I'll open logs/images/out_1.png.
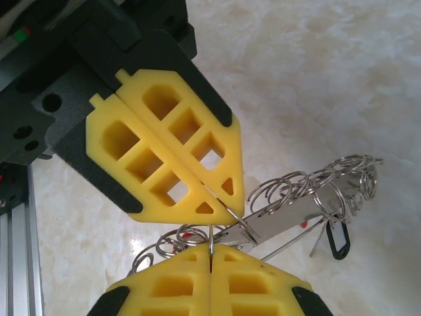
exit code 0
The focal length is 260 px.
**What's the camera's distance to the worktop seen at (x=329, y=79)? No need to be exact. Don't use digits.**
Thirteen inches.

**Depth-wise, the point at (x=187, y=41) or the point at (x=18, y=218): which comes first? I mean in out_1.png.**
The point at (x=187, y=41).

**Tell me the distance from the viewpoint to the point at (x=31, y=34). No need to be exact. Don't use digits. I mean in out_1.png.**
Three inches.

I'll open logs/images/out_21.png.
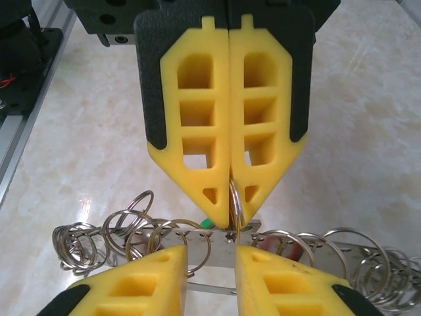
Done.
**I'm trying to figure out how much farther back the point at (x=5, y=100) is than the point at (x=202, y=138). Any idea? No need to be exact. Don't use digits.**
Eleven inches.

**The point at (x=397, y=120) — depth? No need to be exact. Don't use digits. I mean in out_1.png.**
Eleven inches.

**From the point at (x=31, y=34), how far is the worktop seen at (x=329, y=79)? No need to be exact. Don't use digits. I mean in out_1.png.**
Thirteen inches.

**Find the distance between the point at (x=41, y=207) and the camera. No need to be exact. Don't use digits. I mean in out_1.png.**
Fifteen inches.

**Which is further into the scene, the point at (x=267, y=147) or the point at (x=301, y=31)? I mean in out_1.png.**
The point at (x=301, y=31).

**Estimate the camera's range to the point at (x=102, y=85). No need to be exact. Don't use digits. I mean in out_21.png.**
Sixteen inches.

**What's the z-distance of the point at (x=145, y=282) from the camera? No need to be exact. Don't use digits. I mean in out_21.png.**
Three inches.

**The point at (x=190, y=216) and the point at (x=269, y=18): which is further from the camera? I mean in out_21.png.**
The point at (x=190, y=216).

